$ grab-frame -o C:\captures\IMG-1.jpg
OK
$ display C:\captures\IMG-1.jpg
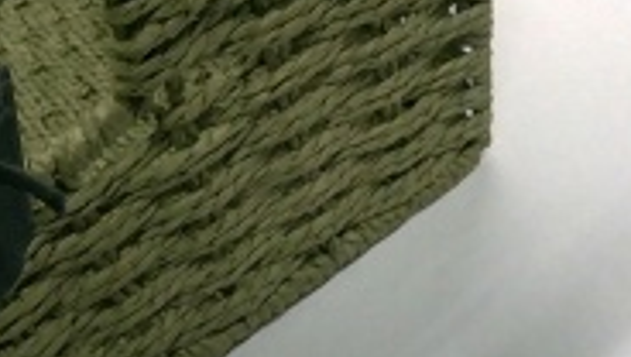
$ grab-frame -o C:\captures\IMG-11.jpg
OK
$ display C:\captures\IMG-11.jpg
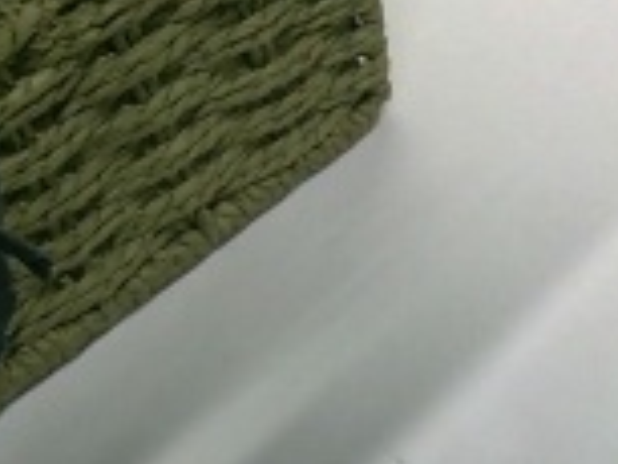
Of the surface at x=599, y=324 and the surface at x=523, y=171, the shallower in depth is the surface at x=599, y=324.
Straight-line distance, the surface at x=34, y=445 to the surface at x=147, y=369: 2.4 cm.
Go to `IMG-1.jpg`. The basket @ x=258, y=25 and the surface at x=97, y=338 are 6.8 cm apart.
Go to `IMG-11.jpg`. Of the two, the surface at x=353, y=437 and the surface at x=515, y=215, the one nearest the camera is the surface at x=353, y=437.
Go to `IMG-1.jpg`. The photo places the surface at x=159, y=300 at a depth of 15.3 cm.
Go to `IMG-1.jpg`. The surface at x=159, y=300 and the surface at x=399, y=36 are 7.4 cm apart.
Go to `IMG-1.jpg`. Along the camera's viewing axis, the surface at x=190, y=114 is 13.5 cm out.
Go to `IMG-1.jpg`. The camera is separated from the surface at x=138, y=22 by 11.7 cm.
